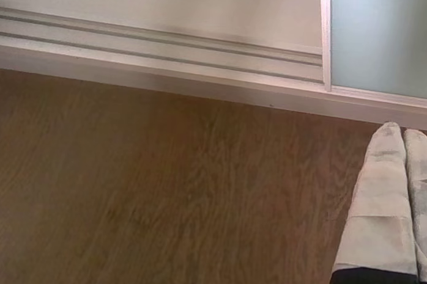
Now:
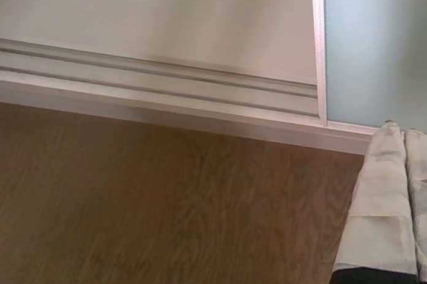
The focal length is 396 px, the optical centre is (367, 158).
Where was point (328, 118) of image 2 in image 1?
[333, 83]
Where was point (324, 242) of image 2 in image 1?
[328, 201]
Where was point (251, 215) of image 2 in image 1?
[259, 176]
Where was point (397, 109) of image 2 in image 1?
[398, 71]
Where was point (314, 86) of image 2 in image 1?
[319, 56]
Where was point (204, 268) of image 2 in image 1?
[214, 223]
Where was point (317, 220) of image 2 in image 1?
[321, 180]
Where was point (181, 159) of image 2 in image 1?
[192, 124]
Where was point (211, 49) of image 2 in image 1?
[220, 20]
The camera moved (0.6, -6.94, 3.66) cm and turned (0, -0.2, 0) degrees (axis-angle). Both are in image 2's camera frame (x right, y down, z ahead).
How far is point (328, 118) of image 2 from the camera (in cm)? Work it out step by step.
Same point in image 1: (333, 83)
Lens distortion: small
Without the rotation = (333, 83) rotated by (0, 0.2, 0) degrees = (334, 83)
Disparity in y = 83 - 118 = -35 px
Pixels from centre = 83 - 158 = -75 px
Depth = (focal length × move down - pixels from centre × move ahead) / disparity = (396 × (-6.94) - (-75) × 3.66) / (-35) = (-2748.24 - (-274.5)) / (-35) = -2473.74 / (-35) = 70.7 cm
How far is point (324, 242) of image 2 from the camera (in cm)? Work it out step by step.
Same point in image 1: (328, 201)
Lens distortion: small
Without the rotation = (328, 201) rotated by (0, 0.2, 0) degrees = (329, 201)
Disparity in y = 201 - 242 = -41 px
Pixels from centre = 201 - 158 = 43 px
Depth = (focal length × move down - pixels from centre × move ahead) / disparity = (396 × (-6.94) - 43 × 3.66) / (-41) = (-2748.24 - 157.38) / (-41) = -2905.62 / (-41) = 70.9 cm
